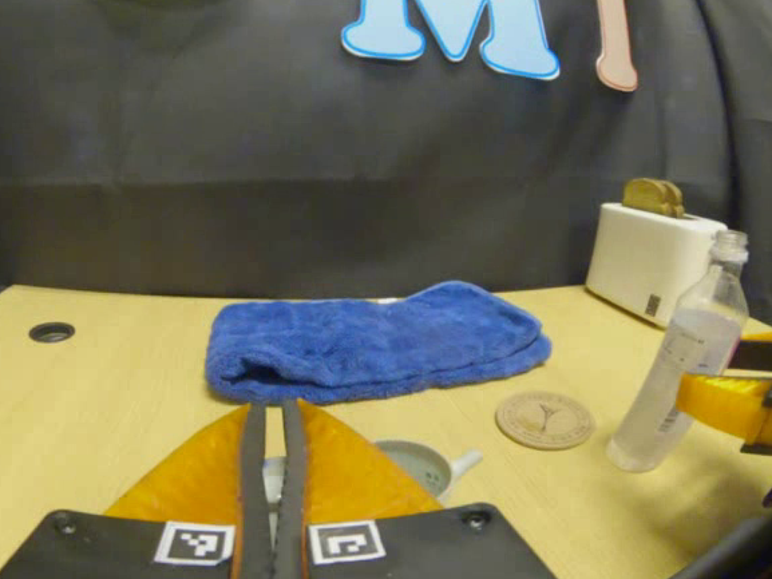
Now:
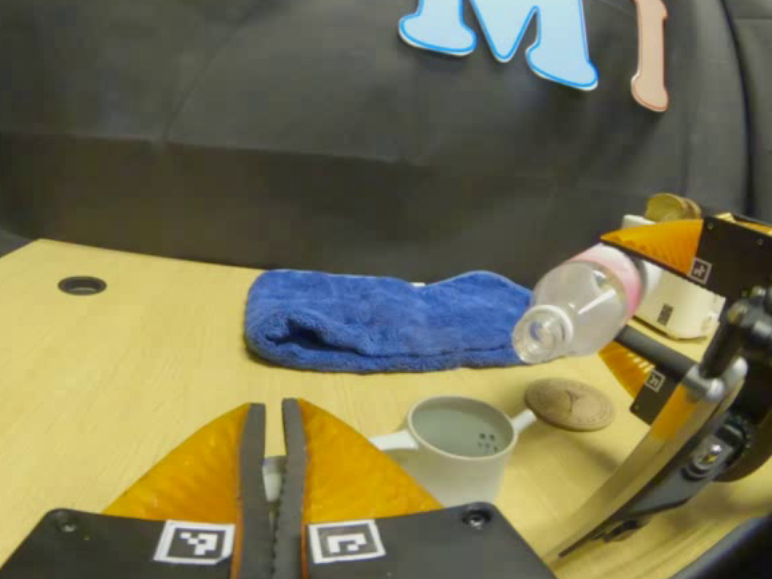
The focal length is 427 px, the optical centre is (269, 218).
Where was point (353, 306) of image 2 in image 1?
[313, 336]
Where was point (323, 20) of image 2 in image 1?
[261, 40]
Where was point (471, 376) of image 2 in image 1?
[440, 398]
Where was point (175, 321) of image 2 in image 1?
[141, 363]
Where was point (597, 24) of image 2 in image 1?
[553, 9]
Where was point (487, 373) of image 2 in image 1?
[457, 393]
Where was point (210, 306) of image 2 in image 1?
[174, 346]
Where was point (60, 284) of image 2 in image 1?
[31, 332]
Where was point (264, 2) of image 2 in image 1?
[201, 26]
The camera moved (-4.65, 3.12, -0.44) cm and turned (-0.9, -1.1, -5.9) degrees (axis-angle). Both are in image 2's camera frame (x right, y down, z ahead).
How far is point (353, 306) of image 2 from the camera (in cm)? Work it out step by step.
In image 1: (313, 336)
Lens distortion: too large to triangulate
Depth ≈ 42.6 cm
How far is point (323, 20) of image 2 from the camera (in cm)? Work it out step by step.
In image 1: (261, 40)
Lens distortion: too large to triangulate
Depth ≈ 54.3 cm
